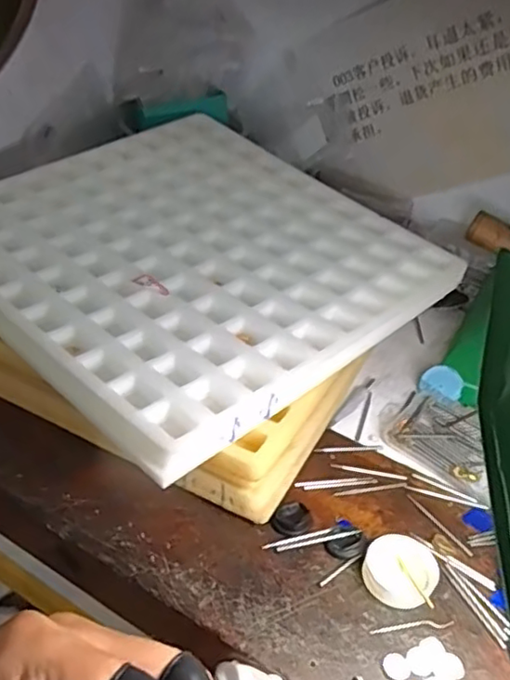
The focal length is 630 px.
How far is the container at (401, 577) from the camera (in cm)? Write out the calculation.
Edges: (361, 572), (440, 572)
Real size ≈ 3.7 cm
Size in the image = 440 - 361 = 79 px
Depth = focal length · real size / size in the image = 630 · 3.7 / 79 = 29.5 cm
